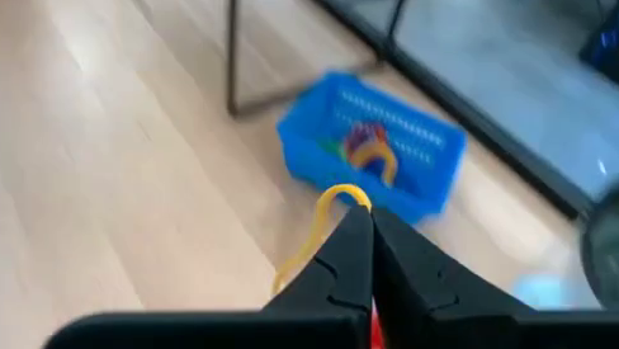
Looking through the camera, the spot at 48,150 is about 0.37 metres away.
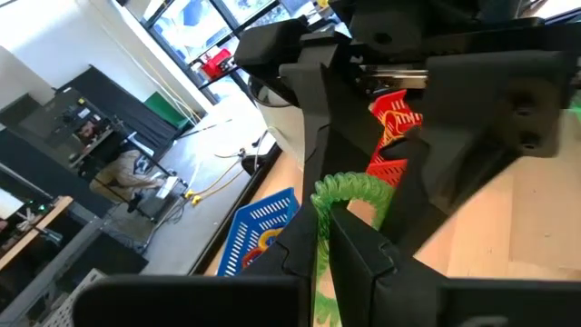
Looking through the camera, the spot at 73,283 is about 2.29 metres away.
